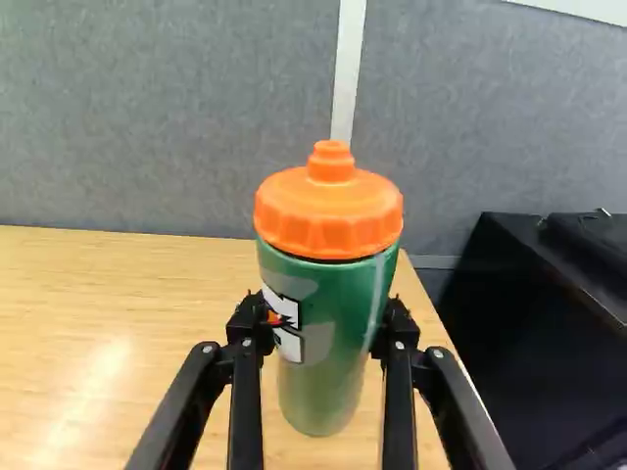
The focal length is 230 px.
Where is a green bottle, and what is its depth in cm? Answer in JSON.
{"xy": [327, 214], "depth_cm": 8.6}
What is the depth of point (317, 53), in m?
0.404
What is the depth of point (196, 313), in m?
0.376
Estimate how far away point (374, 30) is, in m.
0.387
